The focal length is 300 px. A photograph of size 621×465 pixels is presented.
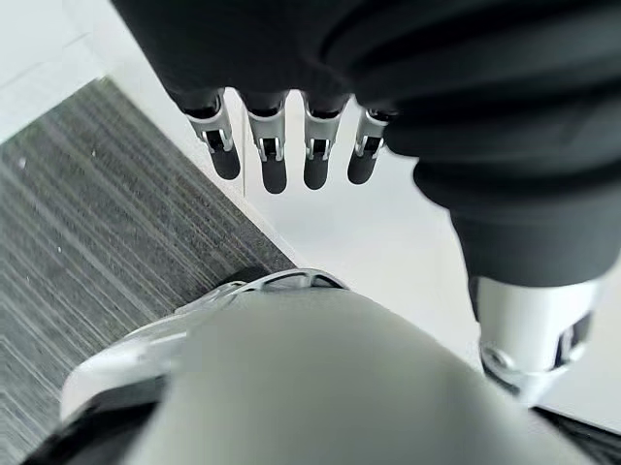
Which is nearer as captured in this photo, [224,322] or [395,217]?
[224,322]

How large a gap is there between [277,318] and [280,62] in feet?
0.30

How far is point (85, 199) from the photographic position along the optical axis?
1.932ft

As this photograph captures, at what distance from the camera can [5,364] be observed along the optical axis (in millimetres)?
525

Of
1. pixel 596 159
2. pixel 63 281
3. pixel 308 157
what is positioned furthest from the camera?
pixel 63 281

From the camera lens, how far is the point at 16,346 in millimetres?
532

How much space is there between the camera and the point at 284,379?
0.10 m

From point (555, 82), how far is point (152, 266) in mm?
650

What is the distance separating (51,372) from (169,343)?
603mm

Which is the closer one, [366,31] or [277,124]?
[366,31]

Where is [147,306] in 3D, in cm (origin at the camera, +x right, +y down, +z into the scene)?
(-32.0, 10.8, 57.7)

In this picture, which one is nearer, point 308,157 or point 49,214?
point 308,157

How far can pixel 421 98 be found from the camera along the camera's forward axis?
0.06 metres

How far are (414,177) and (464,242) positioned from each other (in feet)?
0.07

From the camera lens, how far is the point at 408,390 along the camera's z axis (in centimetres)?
8.9

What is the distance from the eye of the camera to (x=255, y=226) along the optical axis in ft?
2.05

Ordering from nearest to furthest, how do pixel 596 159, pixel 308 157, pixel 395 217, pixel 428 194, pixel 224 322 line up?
1. pixel 596 159
2. pixel 428 194
3. pixel 224 322
4. pixel 308 157
5. pixel 395 217

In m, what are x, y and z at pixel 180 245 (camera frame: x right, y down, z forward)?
(-0.269, -0.008, 0.601)

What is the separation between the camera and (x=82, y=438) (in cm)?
8.2

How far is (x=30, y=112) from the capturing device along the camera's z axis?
1.870ft

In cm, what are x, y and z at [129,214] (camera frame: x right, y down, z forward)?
(-36.7, -6.9, 59.6)

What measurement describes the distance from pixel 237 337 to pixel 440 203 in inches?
3.42

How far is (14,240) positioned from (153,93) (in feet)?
1.24
